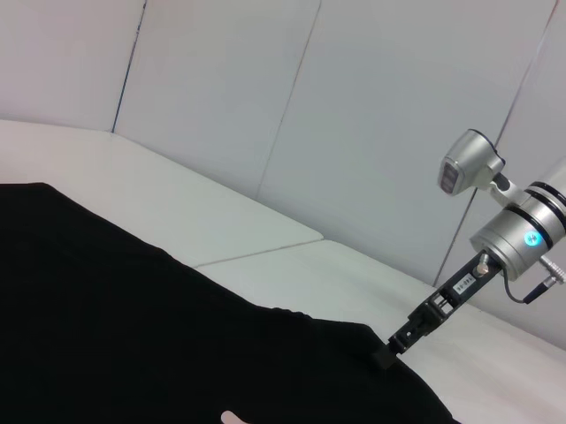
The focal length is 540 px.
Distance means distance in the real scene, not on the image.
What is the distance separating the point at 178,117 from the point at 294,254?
0.448 metres

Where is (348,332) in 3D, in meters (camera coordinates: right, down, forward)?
(0.073, 0.119, 0.545)

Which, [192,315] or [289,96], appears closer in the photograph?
[192,315]

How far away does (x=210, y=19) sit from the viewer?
3.366ft

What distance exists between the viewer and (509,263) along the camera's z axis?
0.493m

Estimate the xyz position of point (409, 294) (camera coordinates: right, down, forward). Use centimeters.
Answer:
(19.4, 11.7, 79.4)

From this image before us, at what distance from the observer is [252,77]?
1.000 meters

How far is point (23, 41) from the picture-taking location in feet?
2.987

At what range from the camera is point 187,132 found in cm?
107.8

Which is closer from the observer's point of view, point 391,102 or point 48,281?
point 48,281

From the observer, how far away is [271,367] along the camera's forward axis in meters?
0.458

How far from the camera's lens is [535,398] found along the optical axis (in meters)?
0.588

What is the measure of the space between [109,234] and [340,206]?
455 mm

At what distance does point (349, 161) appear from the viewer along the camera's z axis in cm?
93.3

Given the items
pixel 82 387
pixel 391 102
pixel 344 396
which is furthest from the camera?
pixel 391 102

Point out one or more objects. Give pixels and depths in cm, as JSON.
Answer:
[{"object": "white wall", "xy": [354, 132], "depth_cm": 92.4}]

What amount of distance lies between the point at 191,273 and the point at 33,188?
241 mm

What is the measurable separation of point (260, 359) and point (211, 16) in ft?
2.484
